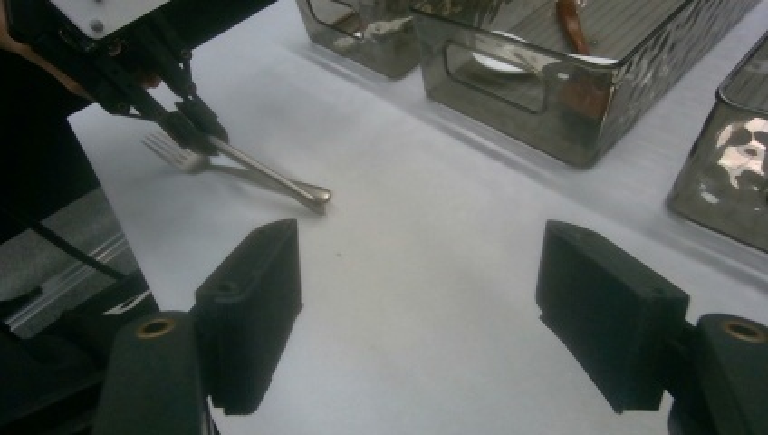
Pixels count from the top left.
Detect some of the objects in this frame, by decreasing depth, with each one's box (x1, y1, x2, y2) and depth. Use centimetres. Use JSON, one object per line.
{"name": "gray transparent plastic bin", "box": [297, 0, 420, 78], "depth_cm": 33.3}
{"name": "white plate", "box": [473, 31, 616, 74], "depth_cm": 31.6}
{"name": "gray transparent plastic bin", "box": [411, 0, 757, 167], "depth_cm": 31.4}
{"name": "brown wooden utensil", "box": [556, 0, 610, 120], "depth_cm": 21.6}
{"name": "gray transparent plastic bin", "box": [668, 33, 768, 252], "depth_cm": 19.2}

